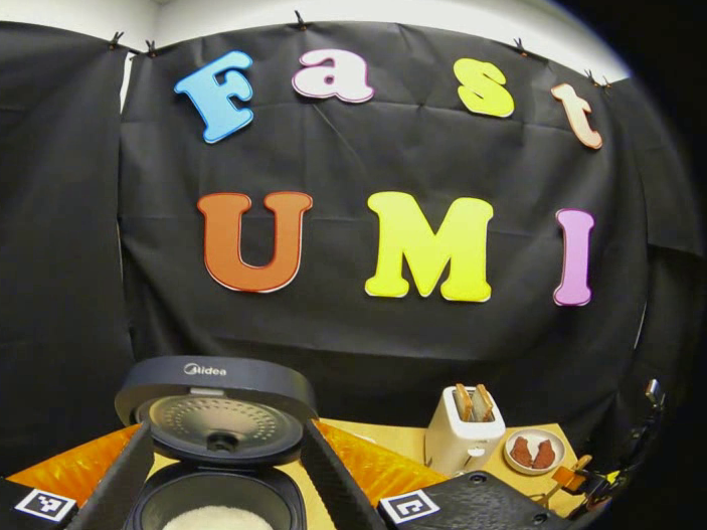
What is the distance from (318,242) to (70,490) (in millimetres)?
769

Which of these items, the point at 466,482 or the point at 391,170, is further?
the point at 391,170

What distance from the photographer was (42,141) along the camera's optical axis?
46.7 centimetres

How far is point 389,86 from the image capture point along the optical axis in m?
0.76

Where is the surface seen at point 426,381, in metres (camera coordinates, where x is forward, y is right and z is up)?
(0.806, 0.219, -0.339)

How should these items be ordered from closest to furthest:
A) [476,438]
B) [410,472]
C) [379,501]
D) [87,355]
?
1. [379,501]
2. [410,472]
3. [476,438]
4. [87,355]

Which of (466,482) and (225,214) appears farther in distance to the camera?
(225,214)

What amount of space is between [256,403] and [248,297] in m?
0.56

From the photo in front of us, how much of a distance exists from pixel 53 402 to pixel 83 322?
289mm

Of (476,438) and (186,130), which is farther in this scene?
(186,130)

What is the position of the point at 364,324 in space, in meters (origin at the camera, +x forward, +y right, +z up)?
(0.801, 0.032, -0.166)

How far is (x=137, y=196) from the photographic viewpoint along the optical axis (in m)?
0.73

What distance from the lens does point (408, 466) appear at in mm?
101

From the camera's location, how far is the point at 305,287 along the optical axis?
801mm

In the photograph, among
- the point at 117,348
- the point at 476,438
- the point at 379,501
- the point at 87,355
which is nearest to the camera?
the point at 379,501

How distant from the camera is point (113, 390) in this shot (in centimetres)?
68.3

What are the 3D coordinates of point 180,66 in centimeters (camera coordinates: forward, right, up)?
(72.7, -45.5, 73.5)

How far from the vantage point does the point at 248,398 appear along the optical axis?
23.8cm

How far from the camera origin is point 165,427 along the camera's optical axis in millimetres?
277

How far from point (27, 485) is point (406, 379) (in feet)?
2.77

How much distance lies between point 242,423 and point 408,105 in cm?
87.6

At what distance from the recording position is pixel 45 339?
0.50 metres

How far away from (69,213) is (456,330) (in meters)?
1.07
